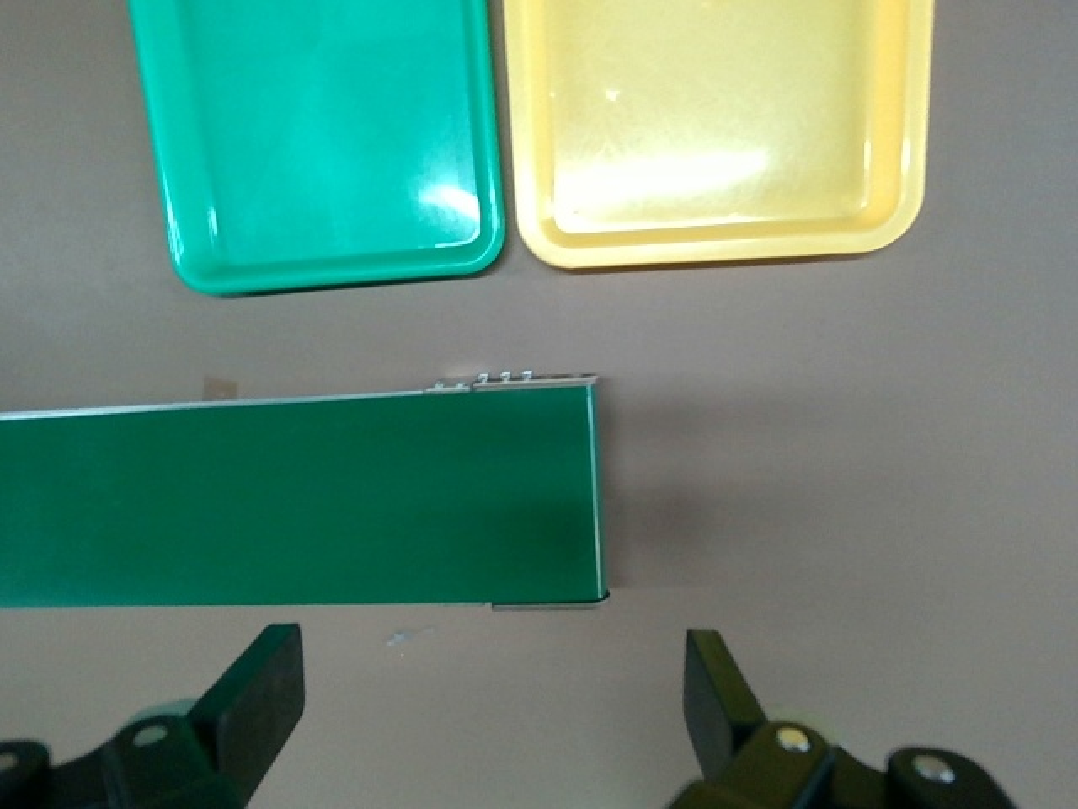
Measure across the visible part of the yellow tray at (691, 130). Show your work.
Actual size ≈ 26.5 cm
Edges: (512, 133), (925, 133)
Size in pixels = 925 - 512 = 413 px
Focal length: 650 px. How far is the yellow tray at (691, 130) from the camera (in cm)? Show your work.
Distance from the camera = focal length * actual size / size in pixels = 650 * 26.5 / 413 = 41.7 cm
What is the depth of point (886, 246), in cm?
45.0
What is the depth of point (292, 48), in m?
0.468
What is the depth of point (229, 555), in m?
0.468
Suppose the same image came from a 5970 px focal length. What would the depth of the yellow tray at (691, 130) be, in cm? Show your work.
Distance from the camera = focal length * actual size / size in pixels = 5970 * 26.5 / 413 = 383.1 cm
